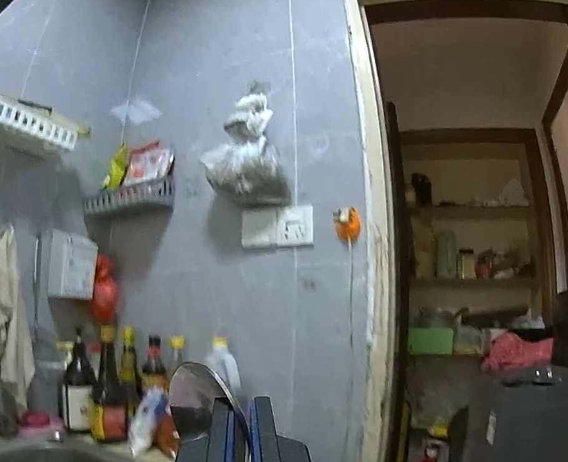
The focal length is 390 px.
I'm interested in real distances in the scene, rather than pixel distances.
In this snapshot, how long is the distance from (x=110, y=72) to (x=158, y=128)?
30.2cm

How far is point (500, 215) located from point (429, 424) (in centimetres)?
119.3

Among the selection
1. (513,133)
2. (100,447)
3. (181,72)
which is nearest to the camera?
(100,447)

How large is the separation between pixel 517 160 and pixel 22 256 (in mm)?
2366

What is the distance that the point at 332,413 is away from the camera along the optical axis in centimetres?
74.2

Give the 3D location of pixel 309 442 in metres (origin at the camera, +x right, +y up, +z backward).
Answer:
(0.065, -0.451, -0.740)

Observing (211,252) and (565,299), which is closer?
(211,252)

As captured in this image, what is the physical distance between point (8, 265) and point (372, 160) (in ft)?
2.817

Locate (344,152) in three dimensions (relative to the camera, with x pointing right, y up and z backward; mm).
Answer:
(141, 184, -867)

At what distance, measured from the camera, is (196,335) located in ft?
2.927

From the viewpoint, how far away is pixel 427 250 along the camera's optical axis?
6.539 feet

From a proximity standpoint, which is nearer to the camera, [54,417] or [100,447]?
[100,447]

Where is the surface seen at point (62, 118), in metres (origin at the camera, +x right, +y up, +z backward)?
(-0.523, 0.303, -0.803)

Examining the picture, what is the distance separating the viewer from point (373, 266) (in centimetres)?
79.3

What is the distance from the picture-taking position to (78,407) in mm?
726

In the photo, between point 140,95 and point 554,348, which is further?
point 554,348

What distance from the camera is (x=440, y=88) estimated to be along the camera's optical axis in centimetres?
204.4

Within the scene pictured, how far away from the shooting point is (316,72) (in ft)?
3.077

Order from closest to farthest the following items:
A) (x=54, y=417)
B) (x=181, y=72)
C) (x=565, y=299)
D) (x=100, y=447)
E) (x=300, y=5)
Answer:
(x=100, y=447) → (x=54, y=417) → (x=300, y=5) → (x=181, y=72) → (x=565, y=299)

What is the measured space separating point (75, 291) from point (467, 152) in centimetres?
208.2

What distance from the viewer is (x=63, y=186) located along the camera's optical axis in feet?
3.041

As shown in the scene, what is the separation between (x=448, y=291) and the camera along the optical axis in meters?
1.905

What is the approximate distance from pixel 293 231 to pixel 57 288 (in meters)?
0.592
